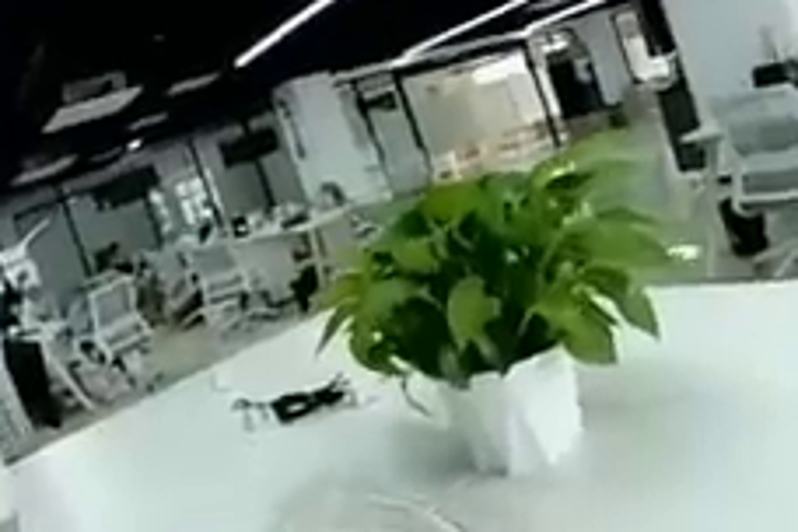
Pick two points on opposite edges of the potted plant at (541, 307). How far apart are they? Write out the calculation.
Physical size ≈ 24.5 cm
Endpoints: (415, 207), (609, 362)
Size in the image = √((609 - 415)² + (362 - 207)²) = 248 px
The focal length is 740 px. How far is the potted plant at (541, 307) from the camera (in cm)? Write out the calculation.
Depth = focal length · physical size / size in the image = 740 · 24.5 / 248 = 73.1 cm
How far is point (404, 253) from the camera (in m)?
0.714
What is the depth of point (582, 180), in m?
0.714
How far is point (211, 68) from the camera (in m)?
5.383
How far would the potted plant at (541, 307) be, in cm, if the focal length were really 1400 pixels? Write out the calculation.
Depth = focal length · physical size / size in the image = 1400 · 24.5 / 248 = 138.3 cm
